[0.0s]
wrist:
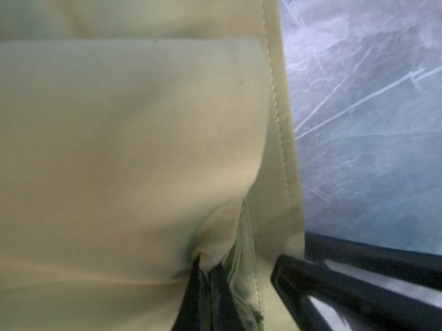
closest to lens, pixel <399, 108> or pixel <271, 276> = Pixel <271, 276>.
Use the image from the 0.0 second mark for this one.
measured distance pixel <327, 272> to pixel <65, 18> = 146 mm.
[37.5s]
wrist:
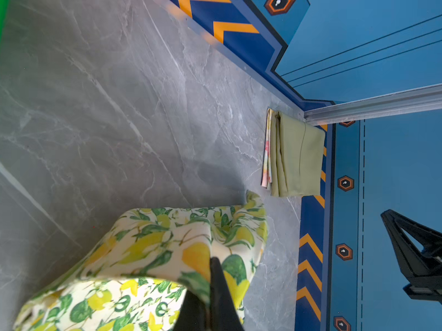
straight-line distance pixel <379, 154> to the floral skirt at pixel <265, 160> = 368 mm.
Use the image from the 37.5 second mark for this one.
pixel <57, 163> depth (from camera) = 185 mm.
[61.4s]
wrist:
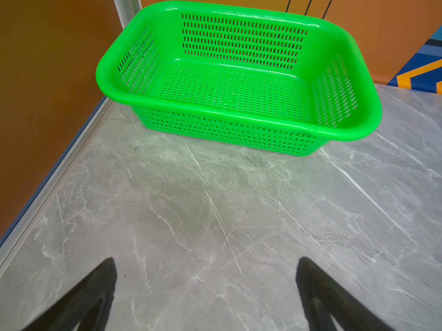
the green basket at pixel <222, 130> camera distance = 268 mm.
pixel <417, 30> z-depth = 380 mm.
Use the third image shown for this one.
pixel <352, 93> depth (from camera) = 277 mm.
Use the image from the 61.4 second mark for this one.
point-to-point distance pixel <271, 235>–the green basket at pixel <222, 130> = 150 mm.
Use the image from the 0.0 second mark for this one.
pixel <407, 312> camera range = 58 mm.
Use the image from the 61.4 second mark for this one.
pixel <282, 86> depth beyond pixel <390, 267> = 141 mm.
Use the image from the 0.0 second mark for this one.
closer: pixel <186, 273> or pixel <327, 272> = Pixel <327, 272>.
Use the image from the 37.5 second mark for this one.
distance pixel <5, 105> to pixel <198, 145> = 231 mm.
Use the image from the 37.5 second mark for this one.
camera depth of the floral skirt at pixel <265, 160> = 468 mm.
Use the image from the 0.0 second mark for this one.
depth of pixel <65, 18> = 75 mm.
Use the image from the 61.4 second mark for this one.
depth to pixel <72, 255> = 216 mm.
